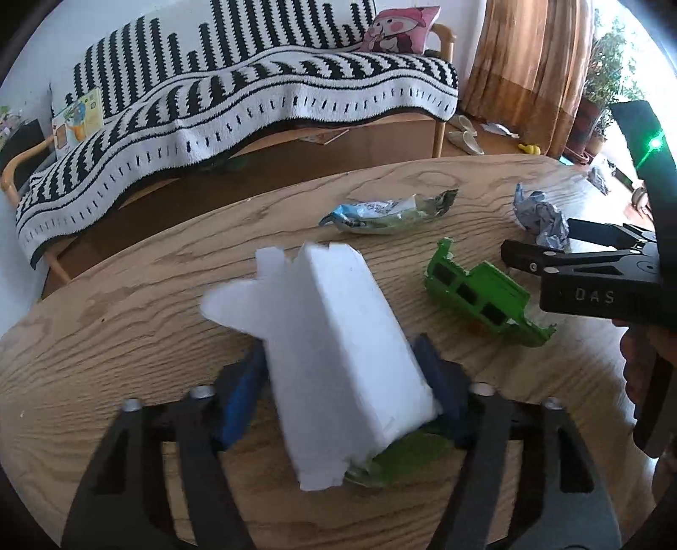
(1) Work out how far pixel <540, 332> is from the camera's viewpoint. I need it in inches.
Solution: ~3.7 in.
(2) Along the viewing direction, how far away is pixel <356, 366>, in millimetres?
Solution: ~83 mm.
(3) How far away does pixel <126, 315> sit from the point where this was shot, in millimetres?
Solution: ~136 mm.
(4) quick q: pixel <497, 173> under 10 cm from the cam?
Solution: No.
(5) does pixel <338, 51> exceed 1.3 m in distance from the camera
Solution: No.
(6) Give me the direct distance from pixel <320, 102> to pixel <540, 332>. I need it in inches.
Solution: ~27.4 in.
